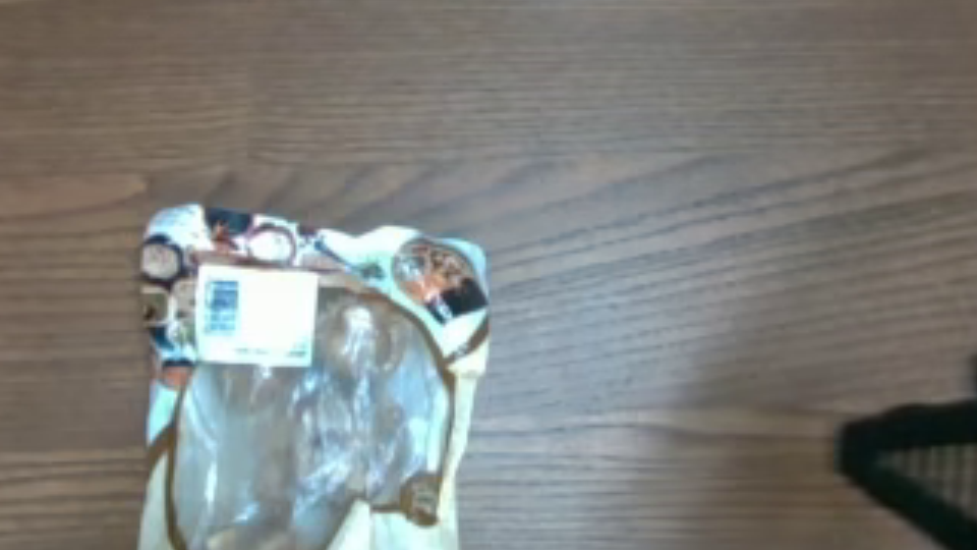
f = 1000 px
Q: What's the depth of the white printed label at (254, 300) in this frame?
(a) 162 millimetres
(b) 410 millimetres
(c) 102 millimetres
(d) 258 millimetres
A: b
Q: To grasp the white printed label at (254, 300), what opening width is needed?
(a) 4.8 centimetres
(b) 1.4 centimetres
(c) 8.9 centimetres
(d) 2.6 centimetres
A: a
